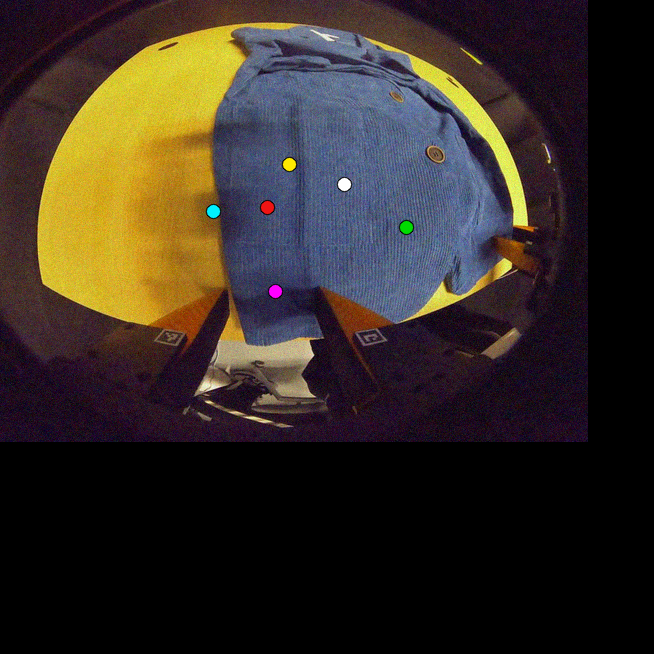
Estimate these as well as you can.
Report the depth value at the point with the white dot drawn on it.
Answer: 14.3 cm
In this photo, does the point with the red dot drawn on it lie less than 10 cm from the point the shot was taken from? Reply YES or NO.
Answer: NO
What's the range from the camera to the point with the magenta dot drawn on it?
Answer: 13.8 cm
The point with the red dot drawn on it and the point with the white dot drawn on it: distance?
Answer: 6.1 cm
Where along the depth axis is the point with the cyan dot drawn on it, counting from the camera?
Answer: 13.9 cm
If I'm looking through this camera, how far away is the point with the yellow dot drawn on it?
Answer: 14.0 cm
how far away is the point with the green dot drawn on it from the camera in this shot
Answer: 14.5 cm
